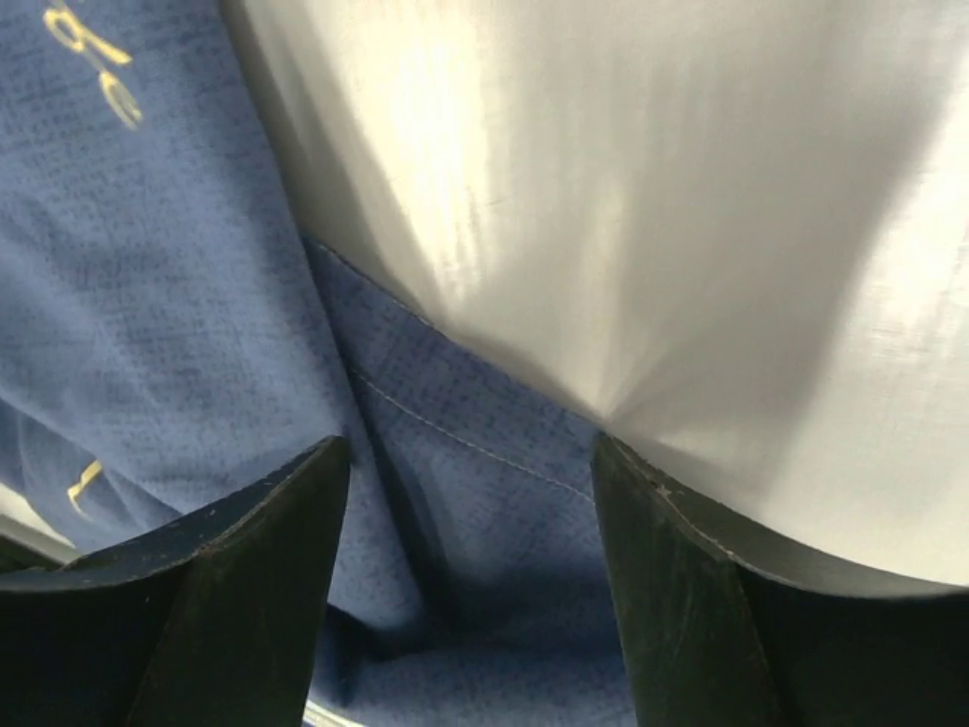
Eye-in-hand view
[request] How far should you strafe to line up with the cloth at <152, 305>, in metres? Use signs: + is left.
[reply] 0.078
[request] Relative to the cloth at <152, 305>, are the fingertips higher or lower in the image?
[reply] lower
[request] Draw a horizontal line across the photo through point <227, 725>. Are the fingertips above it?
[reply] yes
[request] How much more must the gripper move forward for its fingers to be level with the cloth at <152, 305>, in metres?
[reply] 0.025
